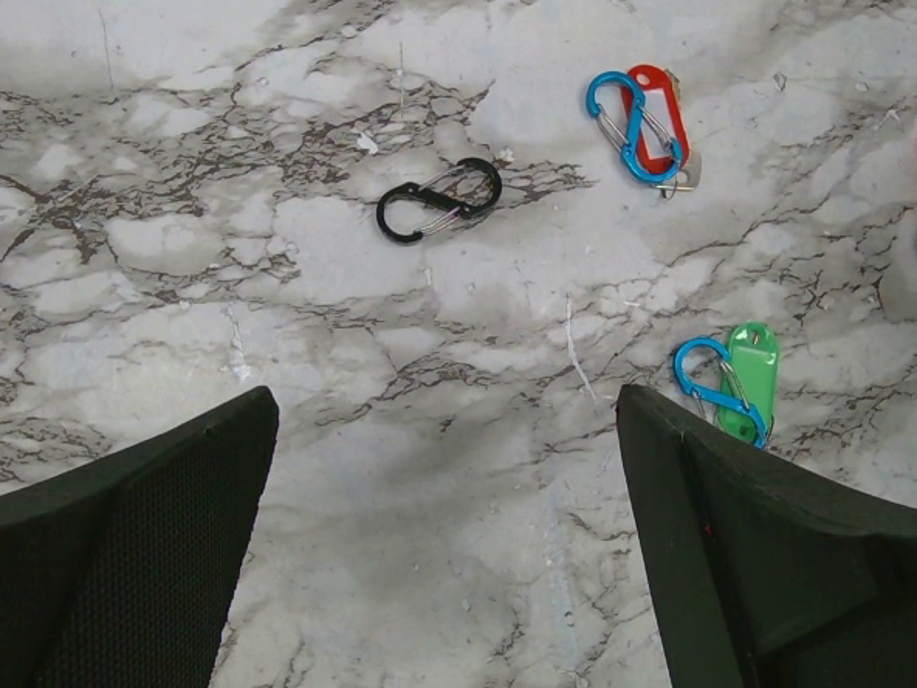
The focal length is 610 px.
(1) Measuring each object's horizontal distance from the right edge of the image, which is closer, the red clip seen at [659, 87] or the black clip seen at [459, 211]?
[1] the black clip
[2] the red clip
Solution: 2
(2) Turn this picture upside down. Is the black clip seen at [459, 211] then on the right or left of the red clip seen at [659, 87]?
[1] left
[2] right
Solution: 2
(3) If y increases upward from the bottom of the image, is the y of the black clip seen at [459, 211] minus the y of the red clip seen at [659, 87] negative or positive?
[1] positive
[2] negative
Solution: 2
